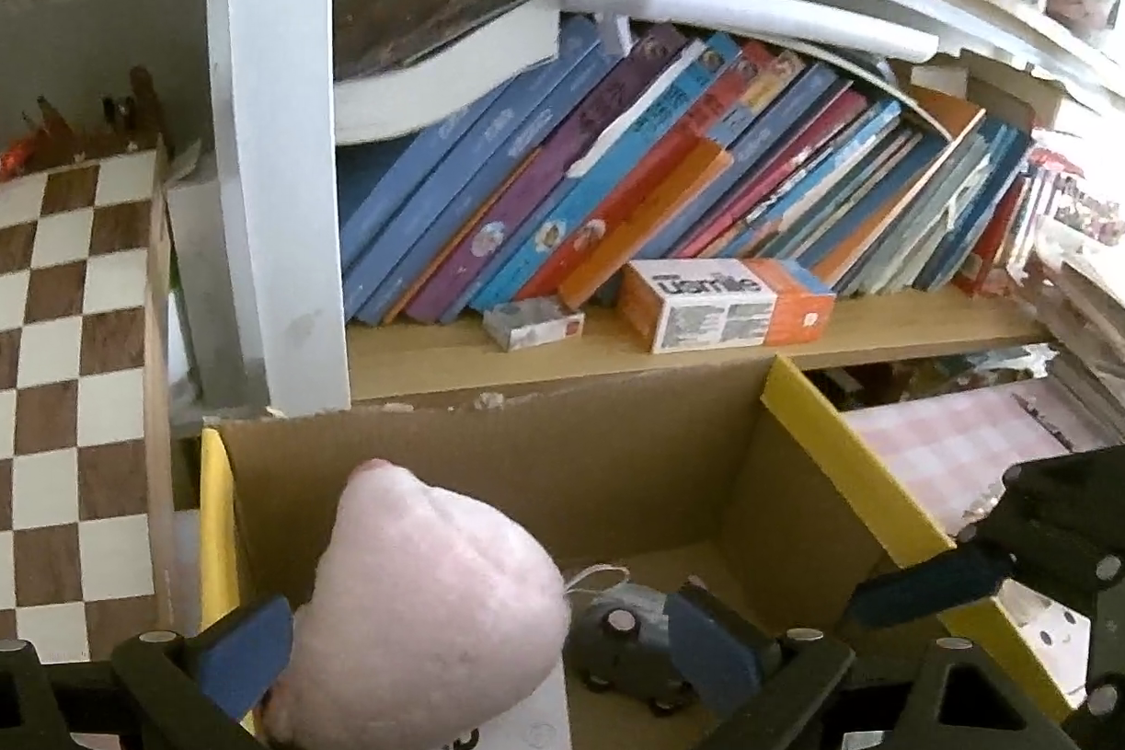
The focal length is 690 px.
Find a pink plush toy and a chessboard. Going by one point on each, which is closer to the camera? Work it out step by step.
Pink plush toy: at (425, 626), depth ~ 18.0 cm
Chessboard: at (19, 404), depth ~ 24.2 cm
Depths: 18.0 < 24.2
Answer: pink plush toy
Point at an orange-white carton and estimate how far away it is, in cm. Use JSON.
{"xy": [728, 305], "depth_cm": 40.7}
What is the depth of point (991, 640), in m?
0.175
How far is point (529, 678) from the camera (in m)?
0.195
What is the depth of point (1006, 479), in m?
0.168
